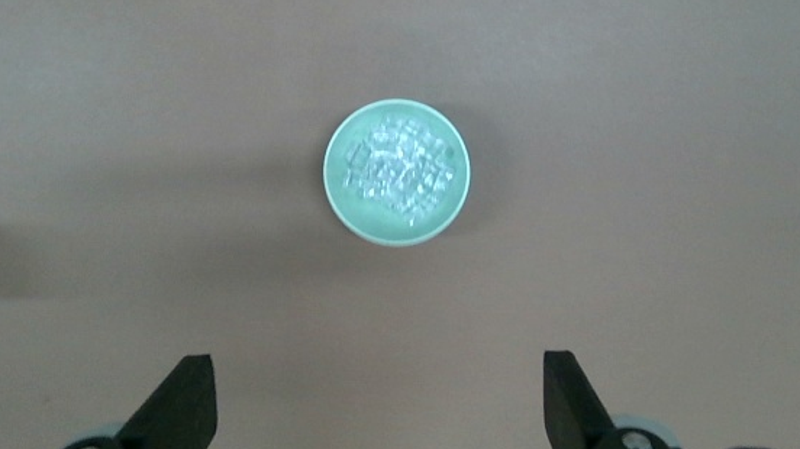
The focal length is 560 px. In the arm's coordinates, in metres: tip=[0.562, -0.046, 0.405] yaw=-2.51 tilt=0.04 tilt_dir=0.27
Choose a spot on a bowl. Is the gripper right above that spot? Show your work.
Bowl: at (397, 173)
Going straight down, the gripper lands at: (415, 179)
Error right in the image ≈ -0.017 m
Error up in the image ≈ 0.007 m
Image right, in the arm's axes = (cos(yaw), sin(yaw)) = (cos(-2.51), sin(-2.51)) = (-0.807, -0.590)
Image up, in the arm's axes = (-sin(yaw), cos(yaw)) = (0.590, -0.807)
Move = error right × image right + error up × image up = -0.017 × (-0.807, -0.590) + 0.007 × (0.590, -0.807) = (0.018, 0.004) m
Target = tip + move = (0.562, -0.046) + (0.018, 0.004) = (0.580, -0.042) m
Length of the move = √(0.018² + 0.004²) = 0.018 m
Lined up (within 0.02 m)? 0.018 < 0.02, so yes
